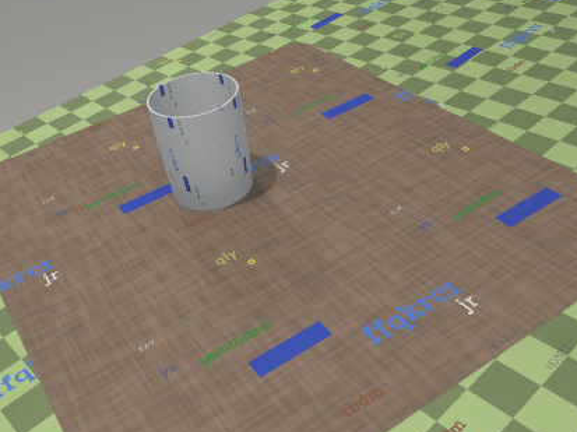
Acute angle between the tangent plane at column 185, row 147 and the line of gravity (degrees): 1
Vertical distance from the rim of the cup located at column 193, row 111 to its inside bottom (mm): 73
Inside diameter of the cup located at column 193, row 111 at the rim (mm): 59
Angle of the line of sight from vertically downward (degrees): 52
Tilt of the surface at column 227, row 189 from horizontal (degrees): 88
